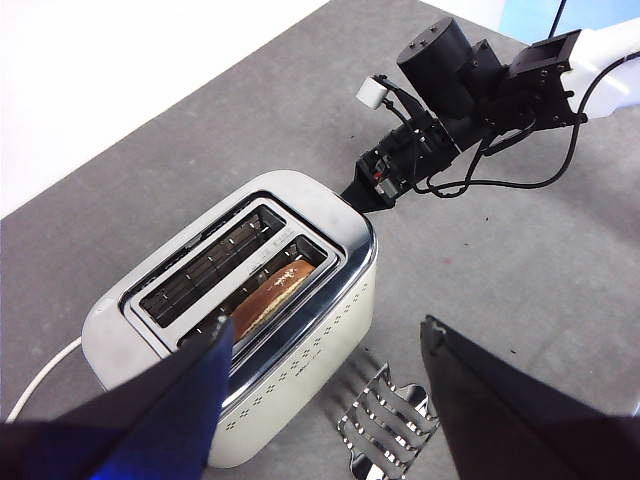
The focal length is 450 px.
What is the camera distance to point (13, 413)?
527 millimetres

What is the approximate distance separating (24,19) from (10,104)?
11.3 cm

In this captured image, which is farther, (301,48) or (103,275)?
(301,48)

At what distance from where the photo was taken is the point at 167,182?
691 millimetres

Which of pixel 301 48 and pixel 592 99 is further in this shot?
pixel 301 48

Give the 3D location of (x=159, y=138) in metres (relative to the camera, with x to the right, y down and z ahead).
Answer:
(-0.275, -0.167, 0.745)

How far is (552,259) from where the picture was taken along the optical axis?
1.901 feet

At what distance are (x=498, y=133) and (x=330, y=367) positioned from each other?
0.299 m

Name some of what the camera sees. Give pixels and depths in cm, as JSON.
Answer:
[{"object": "toaster", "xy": [300, 260], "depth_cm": 40.5}, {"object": "rack", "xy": [386, 425], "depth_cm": 48.7}]

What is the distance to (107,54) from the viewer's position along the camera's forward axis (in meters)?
0.666

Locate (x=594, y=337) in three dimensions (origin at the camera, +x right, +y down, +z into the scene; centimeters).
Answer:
(30.5, 11.1, 52.2)

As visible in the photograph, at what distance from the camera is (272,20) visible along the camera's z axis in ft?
2.824

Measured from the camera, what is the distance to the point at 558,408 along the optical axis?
8.1 cm

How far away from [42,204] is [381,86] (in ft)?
1.784

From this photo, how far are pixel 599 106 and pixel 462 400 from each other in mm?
389

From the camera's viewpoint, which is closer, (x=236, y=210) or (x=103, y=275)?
(x=236, y=210)

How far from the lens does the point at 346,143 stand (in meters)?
0.714

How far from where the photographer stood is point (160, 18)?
0.695m
